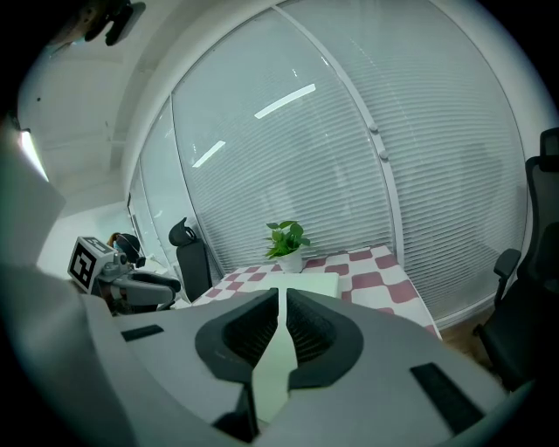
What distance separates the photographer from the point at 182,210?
925mm

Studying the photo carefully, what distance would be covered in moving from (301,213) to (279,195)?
0.433ft

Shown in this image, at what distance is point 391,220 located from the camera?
441 mm

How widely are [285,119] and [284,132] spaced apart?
0.063 metres

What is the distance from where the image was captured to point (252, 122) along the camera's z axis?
21.78 inches

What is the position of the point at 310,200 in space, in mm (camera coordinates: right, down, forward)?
(128, -96, 557)

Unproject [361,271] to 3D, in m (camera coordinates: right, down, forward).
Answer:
(0.253, 0.153, 0.365)

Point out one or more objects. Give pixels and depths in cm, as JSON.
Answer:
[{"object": "board", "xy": [310, 284], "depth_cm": 32.0}]

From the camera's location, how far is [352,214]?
50.2cm

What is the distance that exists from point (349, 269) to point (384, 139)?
0.497 m

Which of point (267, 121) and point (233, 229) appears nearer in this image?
point (267, 121)

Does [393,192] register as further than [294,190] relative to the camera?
No

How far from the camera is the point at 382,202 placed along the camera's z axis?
443 millimetres

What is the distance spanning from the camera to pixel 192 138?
28.23 inches

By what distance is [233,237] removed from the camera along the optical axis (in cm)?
78.0

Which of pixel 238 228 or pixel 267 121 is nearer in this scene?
pixel 267 121

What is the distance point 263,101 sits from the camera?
1.658 ft

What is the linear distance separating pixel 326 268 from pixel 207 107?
111.6cm
